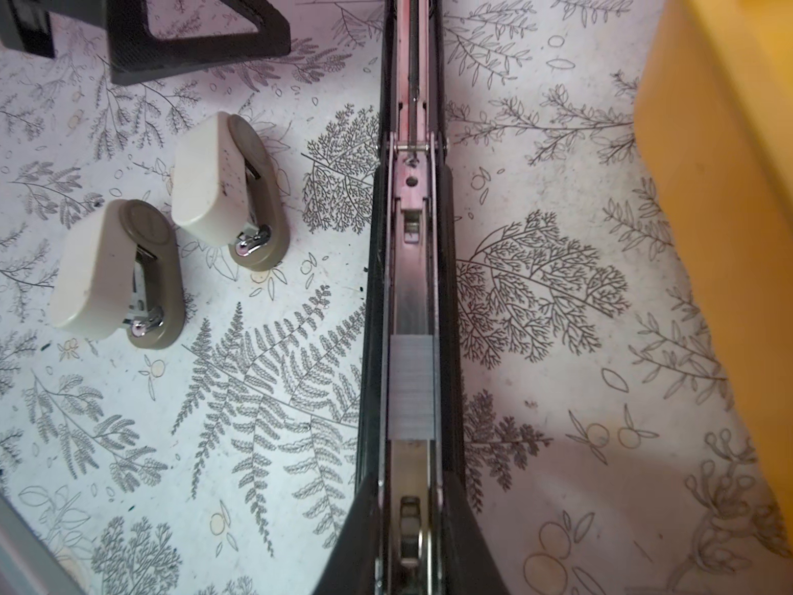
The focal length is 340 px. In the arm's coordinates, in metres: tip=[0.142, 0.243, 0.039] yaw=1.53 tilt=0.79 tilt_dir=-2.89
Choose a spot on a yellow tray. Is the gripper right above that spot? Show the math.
Yellow tray: pixel (776, 158)
Where the gripper would land: (407, 494)
Gap right in the image ≈ 0.075 m
Gap up in the image ≈ 0.058 m
Image right, in the arm's axes = (cos(yaw), sin(yaw)) = (cos(1.53), sin(1.53)) = (0.041, 0.999)
Image up, in the arm's axes = (-sin(yaw), cos(yaw)) = (-0.999, 0.041)
Move = gap right * image right + gap up * image up = 0.075 * (0.041, 0.999) + 0.058 * (-0.999, 0.041) = (-0.055, 0.077) m
Target = tip + move = (0.142, 0.243) + (-0.055, 0.077) = (0.087, 0.320) m
Distance to move = sqrt((-0.055)^2 + 0.077^2) = 0.095 m
Lined up (within 0.02 m)? 0.095 >= 0.02, so no
